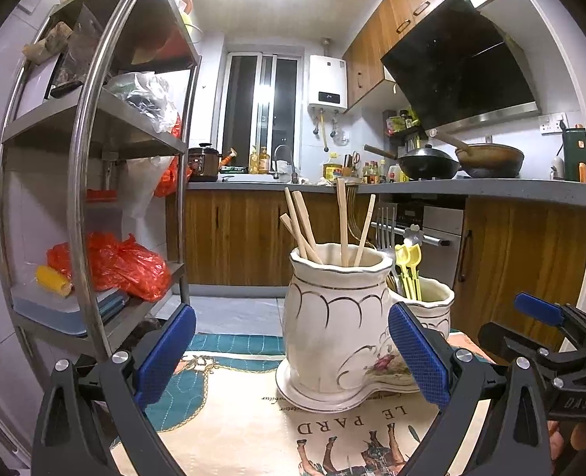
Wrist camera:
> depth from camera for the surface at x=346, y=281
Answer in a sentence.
Along the camera's viewing axis, the surface at x=346, y=281 is 15.8cm out.
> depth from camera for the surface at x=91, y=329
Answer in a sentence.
Along the camera's viewing axis, the surface at x=91, y=329 is 27.2cm out.
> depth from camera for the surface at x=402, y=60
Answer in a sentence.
Along the camera's viewing axis, the surface at x=402, y=60 is 103.5cm out.
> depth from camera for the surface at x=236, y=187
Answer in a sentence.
Along the camera's viewing axis, the surface at x=236, y=187 is 147.6cm out.
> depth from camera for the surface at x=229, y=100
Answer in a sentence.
Along the camera's viewing axis, the surface at x=229, y=100 is 199.7cm out.
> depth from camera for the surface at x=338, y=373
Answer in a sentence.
Along the camera's viewing axis, the surface at x=338, y=373 is 16.5cm out.
